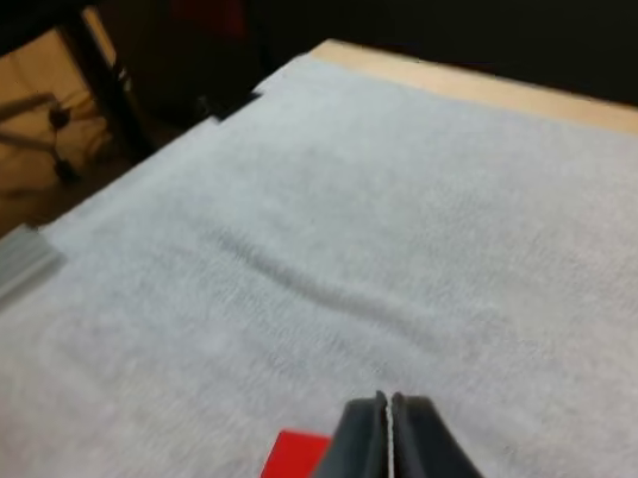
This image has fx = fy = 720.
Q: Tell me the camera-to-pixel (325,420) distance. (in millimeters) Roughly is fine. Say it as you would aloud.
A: Five hundred six millimetres.
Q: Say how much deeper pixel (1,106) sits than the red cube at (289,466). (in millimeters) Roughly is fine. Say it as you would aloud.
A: One thousand nine hundred sixty-eight millimetres.
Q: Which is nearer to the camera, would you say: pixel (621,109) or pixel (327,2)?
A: Pixel (621,109).
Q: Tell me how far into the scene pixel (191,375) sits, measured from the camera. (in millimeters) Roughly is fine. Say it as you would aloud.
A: Five hundred sixty-seven millimetres.
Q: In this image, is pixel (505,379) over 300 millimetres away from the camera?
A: Yes.
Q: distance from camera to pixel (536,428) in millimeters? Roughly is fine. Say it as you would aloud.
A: Four hundred sixty-three millimetres.
